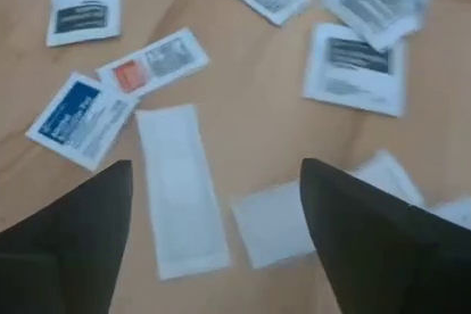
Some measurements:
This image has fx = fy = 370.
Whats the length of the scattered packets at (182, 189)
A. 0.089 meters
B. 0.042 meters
A
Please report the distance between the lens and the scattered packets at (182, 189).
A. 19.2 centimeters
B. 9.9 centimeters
A
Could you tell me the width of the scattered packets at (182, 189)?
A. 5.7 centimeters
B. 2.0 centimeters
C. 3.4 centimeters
C
